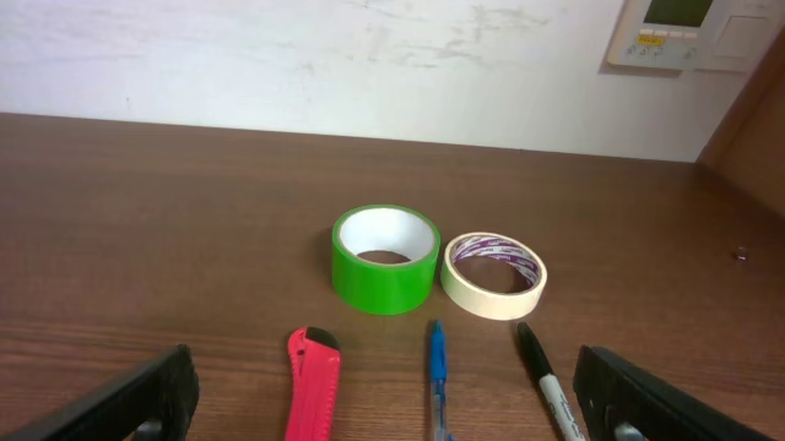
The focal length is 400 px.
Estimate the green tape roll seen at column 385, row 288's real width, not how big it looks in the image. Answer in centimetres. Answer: 8.1 centimetres.
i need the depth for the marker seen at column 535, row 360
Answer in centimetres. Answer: 29.1 centimetres.
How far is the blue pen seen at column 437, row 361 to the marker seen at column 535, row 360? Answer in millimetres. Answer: 74 millimetres.
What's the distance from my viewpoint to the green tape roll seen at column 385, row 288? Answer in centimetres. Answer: 30.6 centimetres.
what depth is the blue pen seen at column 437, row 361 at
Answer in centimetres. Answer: 27.9 centimetres.
